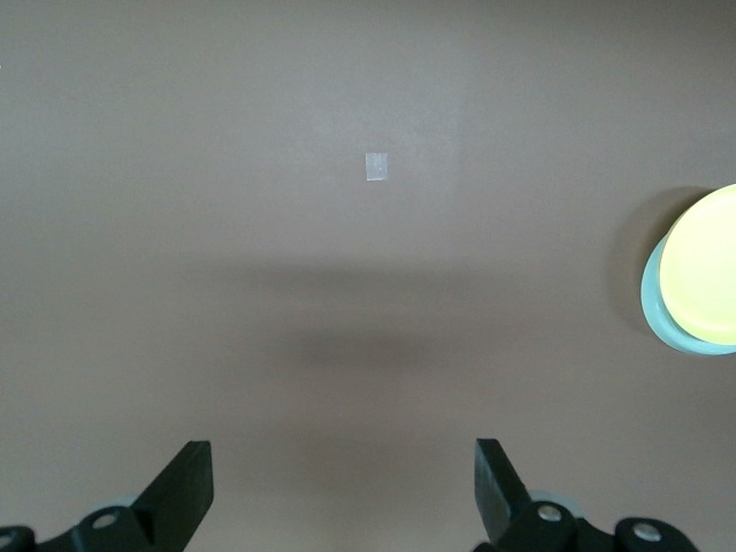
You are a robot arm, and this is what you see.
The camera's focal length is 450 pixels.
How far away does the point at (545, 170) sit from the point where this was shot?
About 50.5 centimetres.

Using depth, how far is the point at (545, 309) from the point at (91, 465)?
About 61.0 centimetres.

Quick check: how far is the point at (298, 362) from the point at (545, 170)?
About 36.8 centimetres.

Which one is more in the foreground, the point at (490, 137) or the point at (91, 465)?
The point at (490, 137).

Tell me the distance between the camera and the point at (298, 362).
About 54.7 centimetres.

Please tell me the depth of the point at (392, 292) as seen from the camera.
About 53.0 centimetres.

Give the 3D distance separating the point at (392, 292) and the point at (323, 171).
About 16.1 centimetres.

